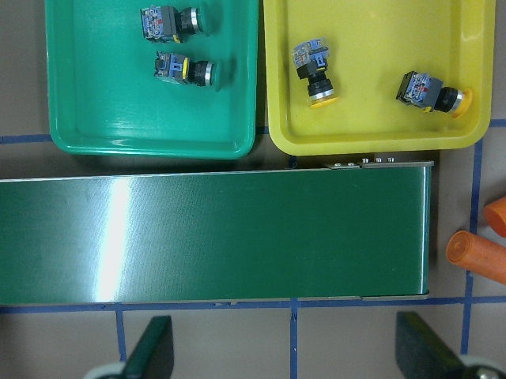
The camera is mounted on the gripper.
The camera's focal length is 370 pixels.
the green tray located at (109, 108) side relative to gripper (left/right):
Left.
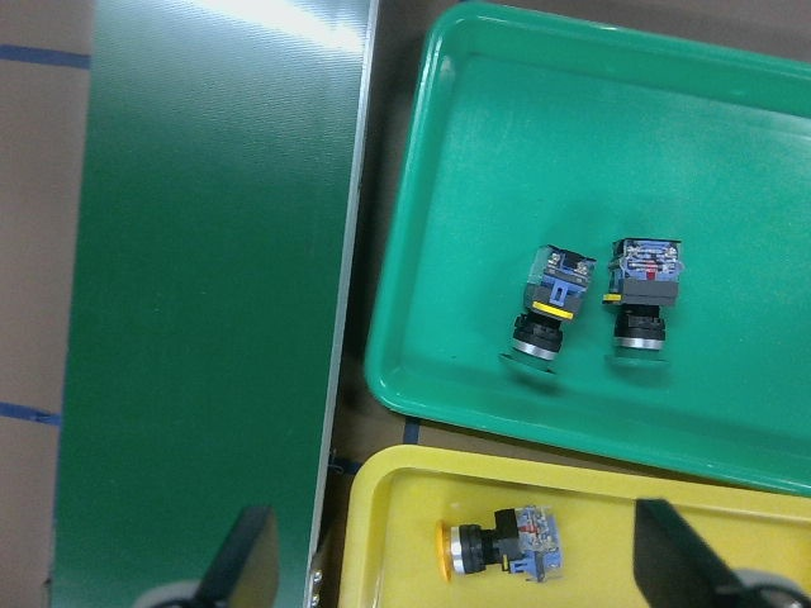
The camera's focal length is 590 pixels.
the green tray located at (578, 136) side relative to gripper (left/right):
Right.
